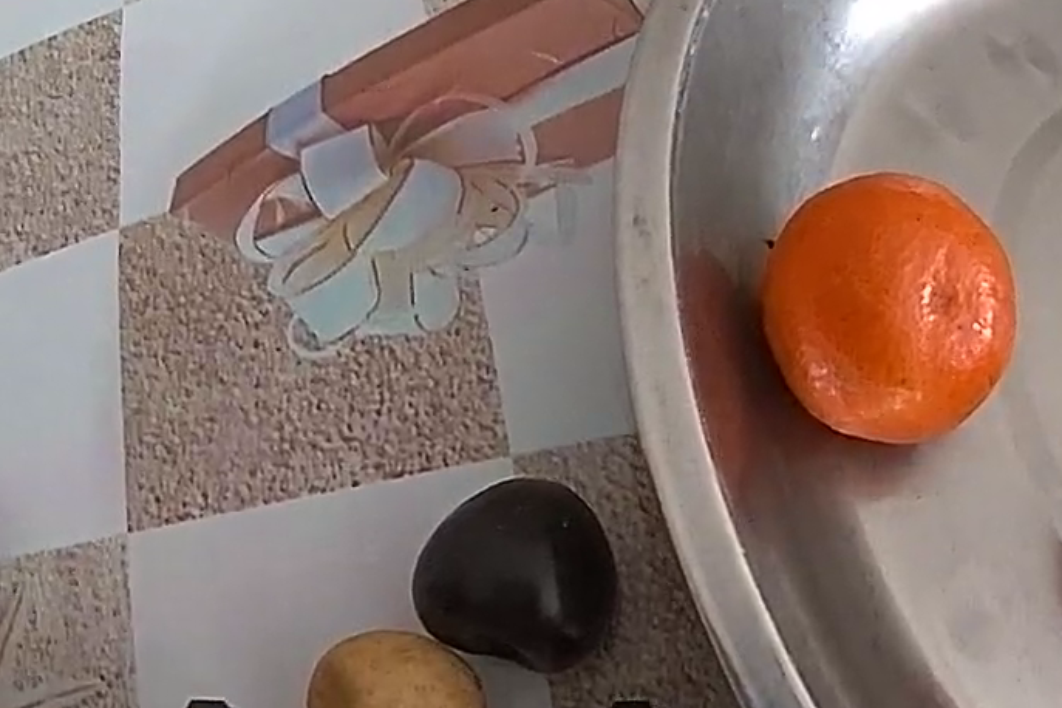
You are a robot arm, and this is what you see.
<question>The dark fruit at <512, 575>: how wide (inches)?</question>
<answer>around 1.0 inches</answer>
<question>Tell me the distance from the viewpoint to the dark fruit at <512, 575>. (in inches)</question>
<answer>around 4.7 inches</answer>
